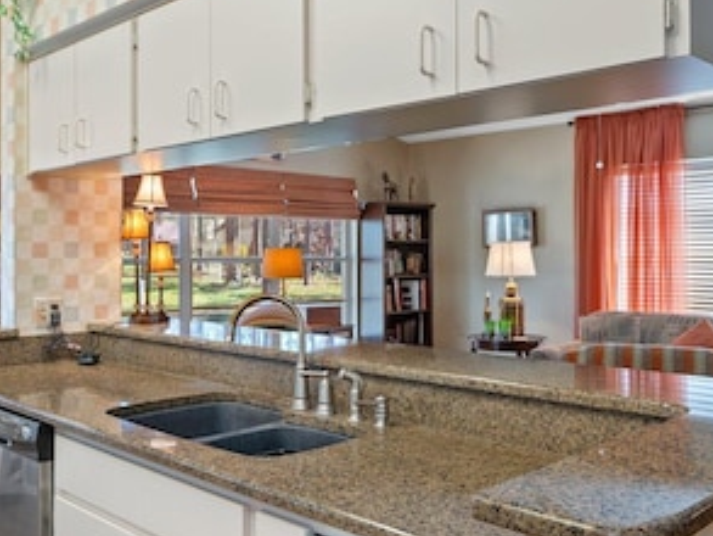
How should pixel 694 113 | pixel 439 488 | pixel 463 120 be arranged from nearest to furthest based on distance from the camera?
pixel 439 488 < pixel 463 120 < pixel 694 113

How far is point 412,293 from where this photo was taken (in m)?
7.87

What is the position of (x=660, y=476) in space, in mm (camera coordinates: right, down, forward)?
(446, 305, 1209)

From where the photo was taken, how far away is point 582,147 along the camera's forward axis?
6963mm

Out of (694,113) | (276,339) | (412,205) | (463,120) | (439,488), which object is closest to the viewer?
(439,488)

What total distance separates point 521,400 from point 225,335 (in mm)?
1453

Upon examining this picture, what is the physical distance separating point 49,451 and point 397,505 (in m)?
1.26

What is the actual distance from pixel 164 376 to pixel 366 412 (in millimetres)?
1039

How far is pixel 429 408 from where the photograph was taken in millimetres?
2182

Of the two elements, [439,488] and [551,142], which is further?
[551,142]

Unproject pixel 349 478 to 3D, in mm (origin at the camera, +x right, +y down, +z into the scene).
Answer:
(-16, 430, 1664)

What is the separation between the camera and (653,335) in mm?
5906

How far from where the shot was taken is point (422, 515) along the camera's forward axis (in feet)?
4.70

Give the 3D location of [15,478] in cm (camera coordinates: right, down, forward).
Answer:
(-103, 63, 241)

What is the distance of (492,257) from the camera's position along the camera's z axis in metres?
6.88

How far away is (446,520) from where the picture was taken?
4.63 ft

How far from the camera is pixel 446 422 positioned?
214 centimetres

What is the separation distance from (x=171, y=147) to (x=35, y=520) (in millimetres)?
1200

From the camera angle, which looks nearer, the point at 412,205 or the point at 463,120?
the point at 463,120

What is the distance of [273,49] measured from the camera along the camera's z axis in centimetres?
216

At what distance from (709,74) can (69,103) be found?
235 cm

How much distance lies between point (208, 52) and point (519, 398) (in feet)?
4.40

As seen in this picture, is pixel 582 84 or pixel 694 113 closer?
pixel 582 84
